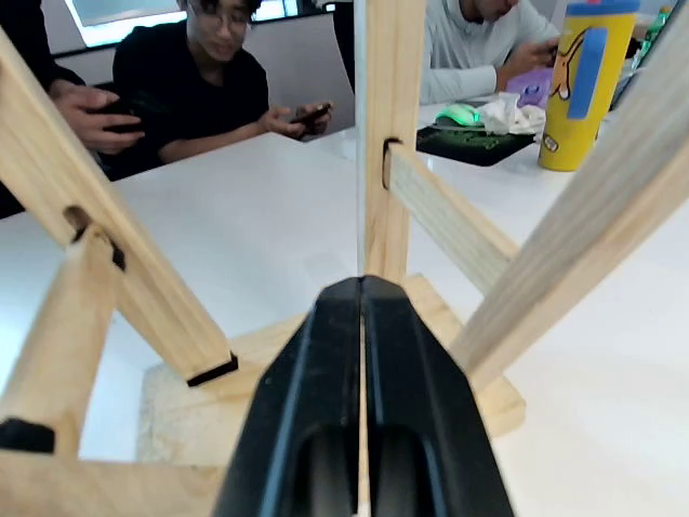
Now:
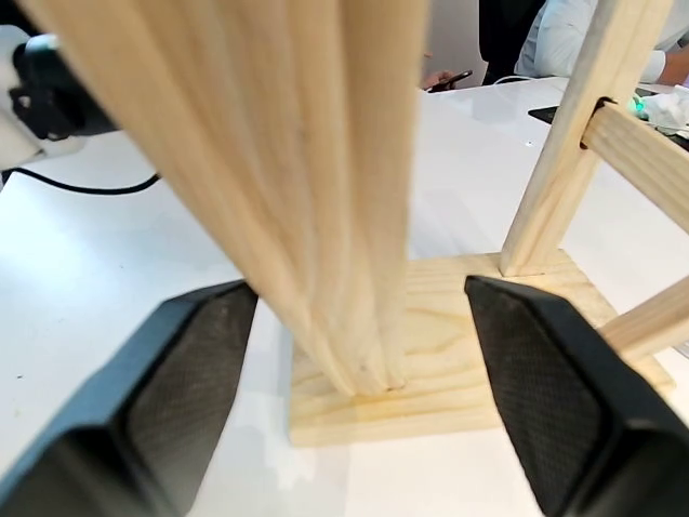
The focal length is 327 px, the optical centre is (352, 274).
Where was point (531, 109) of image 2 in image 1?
hidden
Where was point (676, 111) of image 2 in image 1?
[502, 116]
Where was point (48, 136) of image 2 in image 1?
out of view
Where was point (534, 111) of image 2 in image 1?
hidden
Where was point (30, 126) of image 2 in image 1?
out of view
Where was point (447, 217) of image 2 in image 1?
[318, 252]
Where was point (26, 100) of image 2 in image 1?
out of view
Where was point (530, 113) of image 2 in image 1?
hidden
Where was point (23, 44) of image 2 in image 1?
out of view
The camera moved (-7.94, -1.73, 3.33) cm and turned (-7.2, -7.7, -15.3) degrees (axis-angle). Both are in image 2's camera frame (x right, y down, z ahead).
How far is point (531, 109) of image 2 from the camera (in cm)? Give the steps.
Match in image 1: hidden, so can't triangulate
Depth ≈ 62.9 cm
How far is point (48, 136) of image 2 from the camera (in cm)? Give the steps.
Match in image 1: out of view, so can't triangulate
Depth ≈ 16.3 cm
